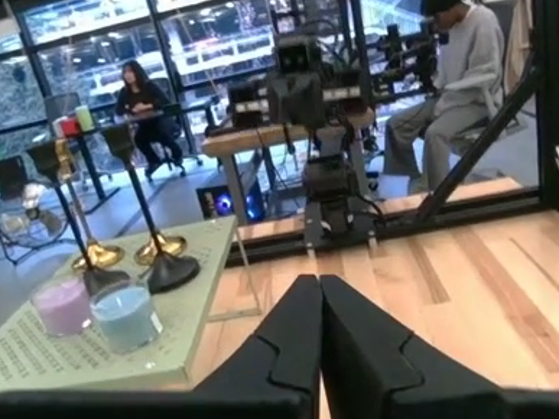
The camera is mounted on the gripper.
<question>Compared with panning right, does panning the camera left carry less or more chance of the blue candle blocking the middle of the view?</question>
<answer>more</answer>
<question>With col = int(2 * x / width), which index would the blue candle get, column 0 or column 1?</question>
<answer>column 0</answer>
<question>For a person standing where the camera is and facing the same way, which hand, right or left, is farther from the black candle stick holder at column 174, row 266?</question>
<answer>right</answer>
